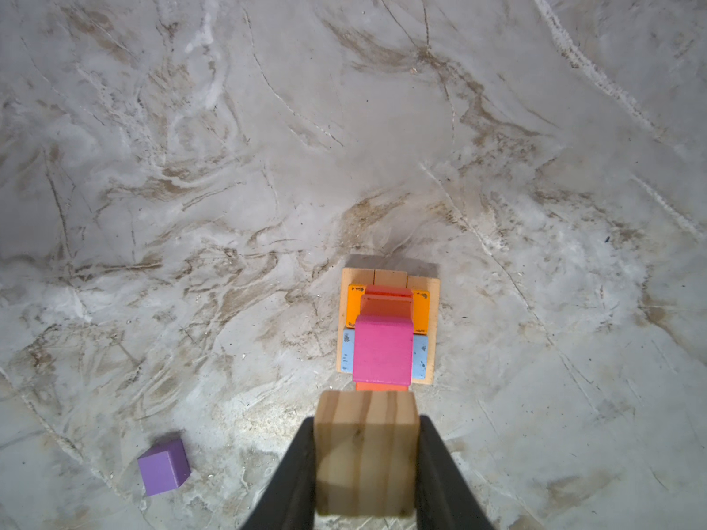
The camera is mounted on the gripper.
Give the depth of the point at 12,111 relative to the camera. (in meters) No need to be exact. 0.27 m.
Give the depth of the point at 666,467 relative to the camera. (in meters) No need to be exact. 0.22 m.
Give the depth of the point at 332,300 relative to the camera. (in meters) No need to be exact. 0.24 m.
